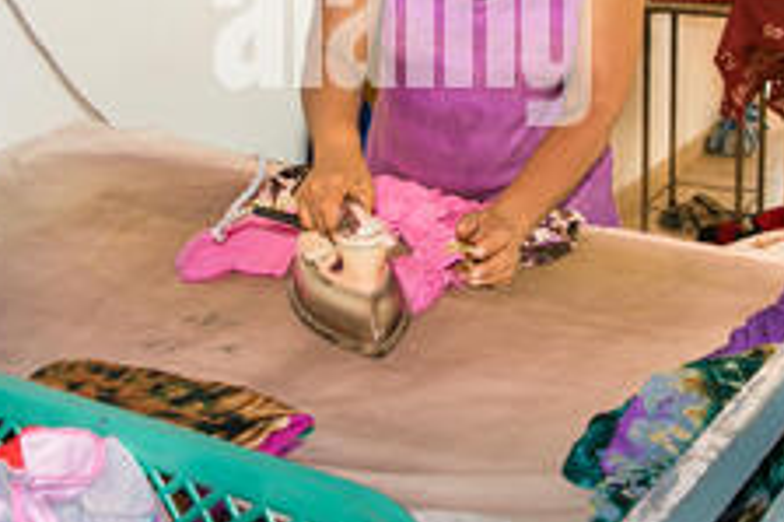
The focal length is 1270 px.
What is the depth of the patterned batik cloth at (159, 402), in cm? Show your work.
Edges: (59, 361), (307, 436)
Physical size ≈ 23.6 cm
Apparent size = √((307 - 59)² + (436 - 361)²) = 259 px
Depth = focal length · physical size / apparent size = 1270 · 23.6 / 259 = 115.7 cm
